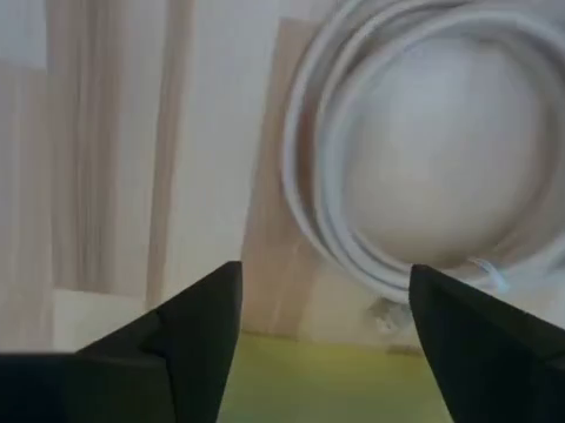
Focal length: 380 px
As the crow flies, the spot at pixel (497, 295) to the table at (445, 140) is 9.7 cm.
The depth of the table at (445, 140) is 17.4 cm.
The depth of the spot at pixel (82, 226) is 17.7 cm.
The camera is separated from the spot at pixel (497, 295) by 20.7 cm.
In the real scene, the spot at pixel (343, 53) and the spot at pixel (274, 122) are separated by 4.0 cm, point to point.
